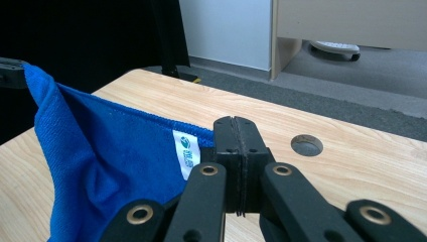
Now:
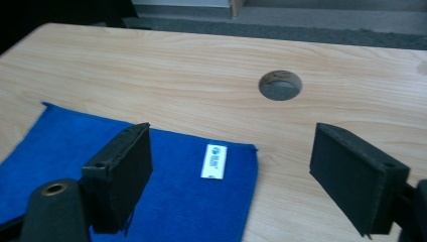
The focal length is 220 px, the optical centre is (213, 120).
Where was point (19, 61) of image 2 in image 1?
[116, 92]
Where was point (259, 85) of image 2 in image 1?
[291, 142]
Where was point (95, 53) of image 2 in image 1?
[171, 97]
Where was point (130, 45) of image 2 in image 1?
[198, 96]
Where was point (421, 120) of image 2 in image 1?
[407, 189]
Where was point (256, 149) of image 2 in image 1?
hidden
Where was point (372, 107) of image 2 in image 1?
[372, 173]
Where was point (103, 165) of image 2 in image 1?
on the gripper
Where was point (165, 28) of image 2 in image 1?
[210, 79]
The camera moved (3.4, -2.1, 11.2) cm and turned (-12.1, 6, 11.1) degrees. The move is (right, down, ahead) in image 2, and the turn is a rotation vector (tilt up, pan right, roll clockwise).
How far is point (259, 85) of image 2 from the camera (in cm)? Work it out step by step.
Same point in image 1: (291, 142)
Lens distortion: small
Corrected for the turn = (291, 142) rotated by (12.1, -6, -11.1) degrees = (265, 83)
Disparity in x = 265 - 259 = 6 px, too small to triangulate
Depth ~ 26.6 cm
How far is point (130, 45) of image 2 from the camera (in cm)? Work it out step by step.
Same point in image 1: (198, 96)
Lens distortion: small
Corrected for the turn = (198, 96) rotated by (12.1, -6, -11.1) degrees = (164, 53)
Disparity in x = 164 - 130 = 34 px
Pixels from centre = 164 - 213 = -49 px
Depth = (focal length * move right - pixels from centre * move ahead) / disparity = (220 * 3.4 - (-49) * 11.2) / 34 = (748 - (-548.8)) / 34 = 1296.8 / 34 = 38.1 cm
